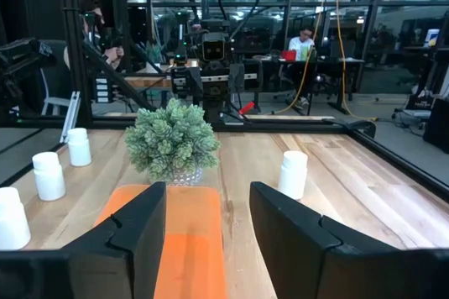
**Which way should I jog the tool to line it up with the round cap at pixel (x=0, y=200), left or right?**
Left.

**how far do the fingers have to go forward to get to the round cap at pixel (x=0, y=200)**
17.4 centimetres.

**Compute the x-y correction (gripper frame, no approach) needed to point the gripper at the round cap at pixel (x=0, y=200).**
22.5 centimetres left and 10.6 centimetres down.

